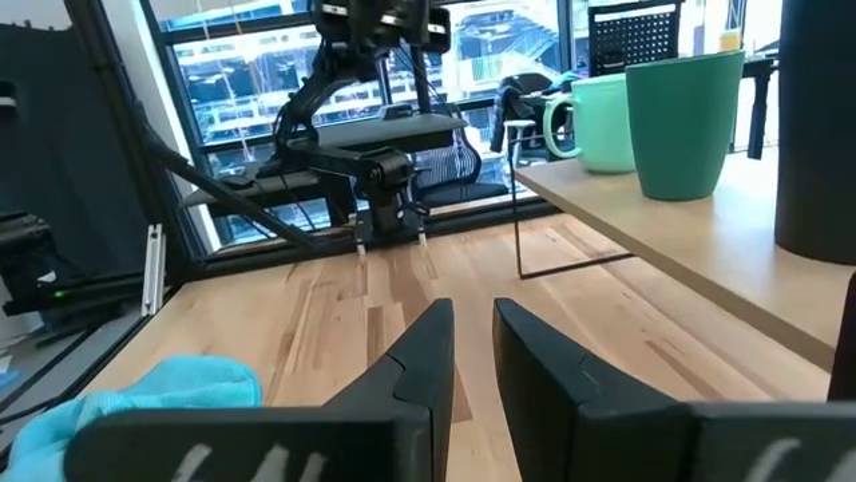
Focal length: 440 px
Q1. Give the true size of the teal cup at 682,89 along its longest axis.
A1. Estimated 106mm.

Q2. Depth of the light turquoise mug at 595,101 from the viewer?
A2. 424mm or so.

Q3. Straight-line distance, the teal cup at 682,89 to the light turquoise mug at 595,101?
A3. 125mm

